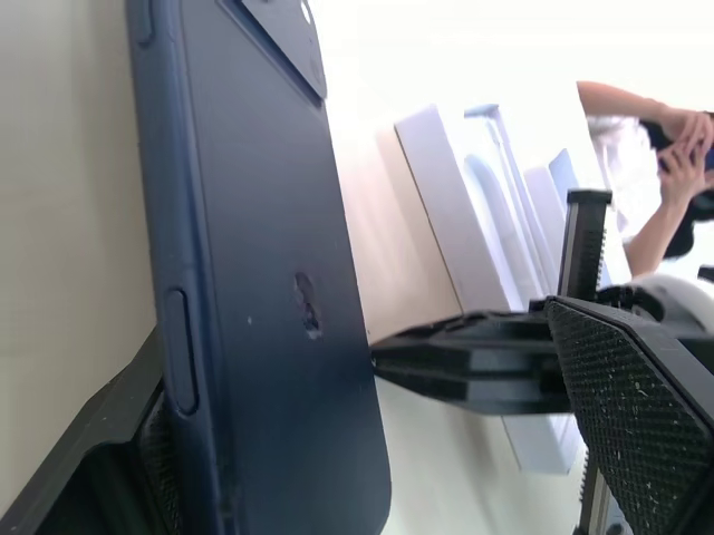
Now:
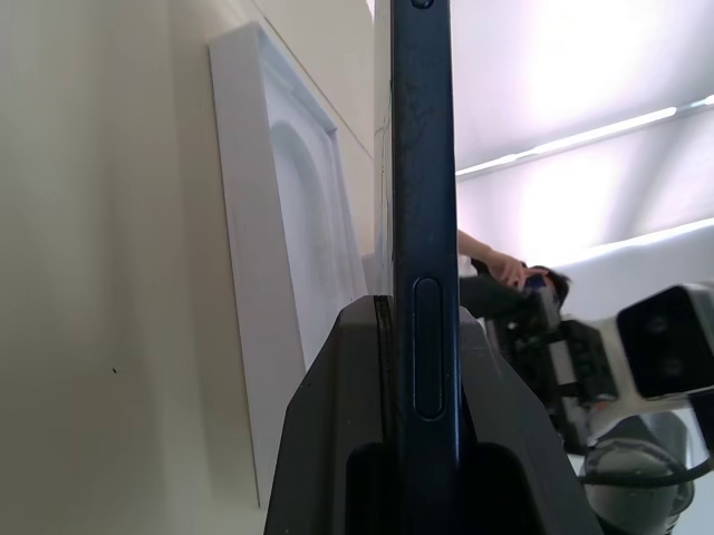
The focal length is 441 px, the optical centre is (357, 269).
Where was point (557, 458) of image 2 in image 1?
on the gripper
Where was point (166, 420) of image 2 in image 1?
hidden
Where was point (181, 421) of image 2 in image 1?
hidden
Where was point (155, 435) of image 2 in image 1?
hidden
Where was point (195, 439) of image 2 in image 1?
hidden
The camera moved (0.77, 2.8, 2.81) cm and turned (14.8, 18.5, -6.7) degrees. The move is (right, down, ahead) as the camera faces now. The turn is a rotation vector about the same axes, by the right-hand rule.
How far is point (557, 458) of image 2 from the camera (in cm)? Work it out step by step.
Match in image 1: it moves with the camera, so can't triangulate
Depth ≈ 5.9 cm
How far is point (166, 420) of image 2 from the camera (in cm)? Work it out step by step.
Match in image 1: hidden, so can't triangulate
Depth ≈ 13.3 cm
